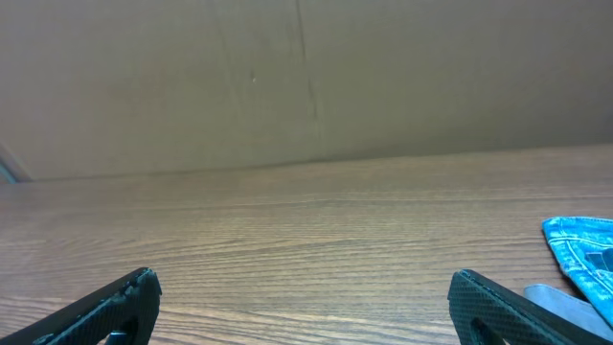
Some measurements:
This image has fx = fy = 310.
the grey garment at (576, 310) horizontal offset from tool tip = right: 8.2 inches
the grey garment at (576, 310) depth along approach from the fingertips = 4.0 inches
